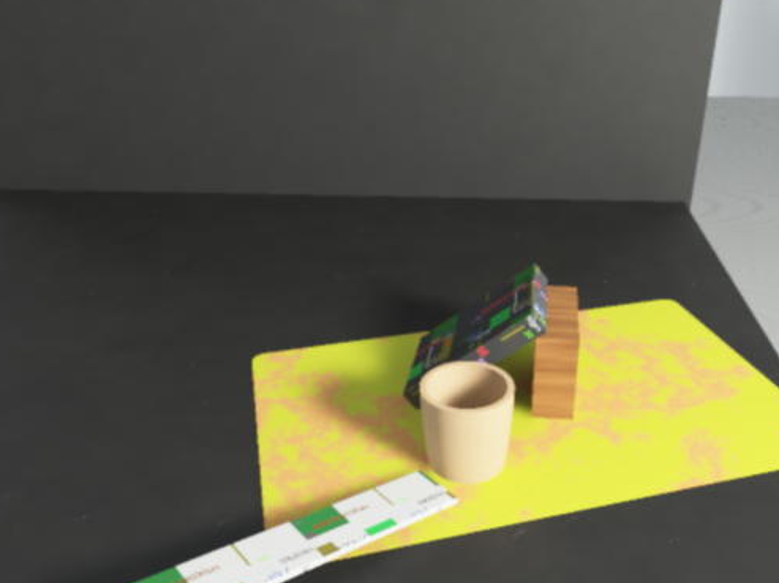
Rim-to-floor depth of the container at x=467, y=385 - 71 mm
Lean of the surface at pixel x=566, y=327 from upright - 90°
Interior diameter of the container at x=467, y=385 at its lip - 66 mm
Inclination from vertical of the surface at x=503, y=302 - 52°
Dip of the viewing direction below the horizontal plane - 26°
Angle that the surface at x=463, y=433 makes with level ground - 87°
